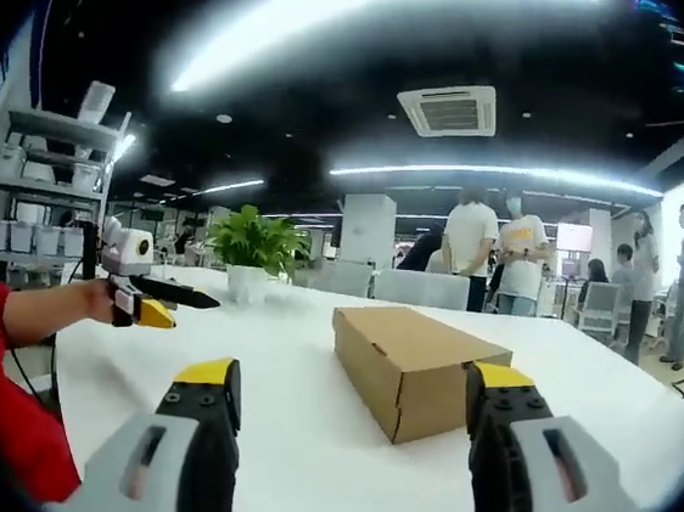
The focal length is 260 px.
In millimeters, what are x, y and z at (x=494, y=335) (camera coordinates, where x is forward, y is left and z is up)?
(611, -433, -227)

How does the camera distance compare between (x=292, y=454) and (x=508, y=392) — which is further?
(x=292, y=454)

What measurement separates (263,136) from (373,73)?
6.153 feet

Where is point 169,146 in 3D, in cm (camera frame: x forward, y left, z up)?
(318.2, 279.6, 176.3)

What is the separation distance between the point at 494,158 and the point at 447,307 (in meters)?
3.071

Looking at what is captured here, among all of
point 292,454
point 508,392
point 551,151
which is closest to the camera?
point 508,392

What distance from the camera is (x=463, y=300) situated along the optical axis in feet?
3.323

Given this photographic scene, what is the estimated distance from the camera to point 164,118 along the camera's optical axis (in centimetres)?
242.7

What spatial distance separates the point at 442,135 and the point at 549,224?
124.36 inches

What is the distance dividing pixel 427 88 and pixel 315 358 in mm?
2338

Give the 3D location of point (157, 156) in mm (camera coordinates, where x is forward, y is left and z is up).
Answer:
(3405, 3262, 1748)

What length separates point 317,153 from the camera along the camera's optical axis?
143.59 inches

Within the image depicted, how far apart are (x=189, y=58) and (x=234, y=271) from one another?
2306 millimetres

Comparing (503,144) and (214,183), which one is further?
(214,183)

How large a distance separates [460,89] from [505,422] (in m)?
2.413

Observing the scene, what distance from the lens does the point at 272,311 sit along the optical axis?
0.738 m

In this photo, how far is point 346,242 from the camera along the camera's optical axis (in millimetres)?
4916

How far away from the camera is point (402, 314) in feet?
1.459

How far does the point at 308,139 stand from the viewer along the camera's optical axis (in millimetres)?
3241

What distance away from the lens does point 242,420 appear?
224 millimetres

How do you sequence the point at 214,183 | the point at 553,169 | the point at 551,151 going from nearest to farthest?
the point at 551,151 → the point at 553,169 → the point at 214,183

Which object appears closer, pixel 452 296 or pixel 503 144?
pixel 452 296

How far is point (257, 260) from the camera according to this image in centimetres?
77.1
